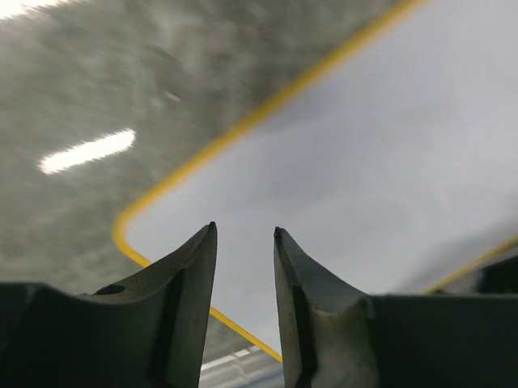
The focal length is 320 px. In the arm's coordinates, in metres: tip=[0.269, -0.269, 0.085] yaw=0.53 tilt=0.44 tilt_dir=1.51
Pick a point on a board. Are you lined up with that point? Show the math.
Board: pixel (364, 162)
Going straight down, the gripper lands at: (220, 166)
Error right in the picture ≈ 0.108 m
Error up in the picture ≈ -0.007 m
Picture right, in the arm's axes = (cos(yaw), sin(yaw)) = (cos(0.53), sin(0.53)) = (0.863, 0.506)
Picture up, in the arm's axes = (-sin(yaw), cos(yaw)) = (-0.506, 0.863)
Move = error right × picture right + error up × picture up = 0.108 × (0.863, 0.506) + (-0.007) × (-0.506, 0.863) = (0.097, 0.049) m
Goal = tip + move = (0.269, -0.269) + (0.097, 0.049) = (0.366, -0.220) m
Distance to move = √(0.097² + 0.049²) = 0.109 m
Lined up (within 0.02 m)? 0.109 ≥ 0.02, so no
